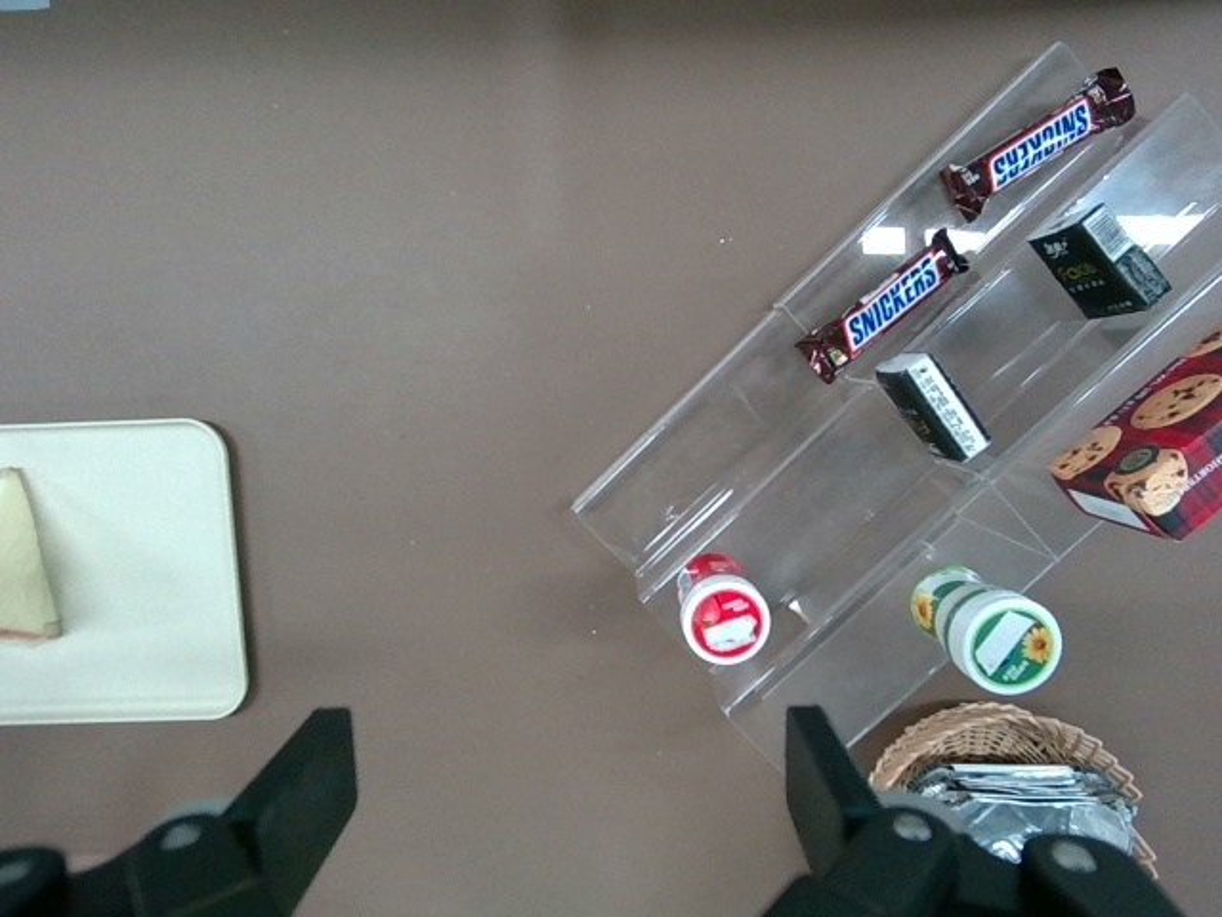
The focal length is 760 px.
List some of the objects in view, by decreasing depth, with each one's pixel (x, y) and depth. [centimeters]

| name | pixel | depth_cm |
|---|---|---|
| wicker basket | [969, 732] | 62.6 |
| clear acrylic organizer | [823, 497] | 61.5 |
| brown candy bar | [835, 344] | 52.7 |
| small black box | [923, 392] | 45.4 |
| white bottle red label | [726, 619] | 42.7 |
| white bottle green cap | [1007, 642] | 38.1 |

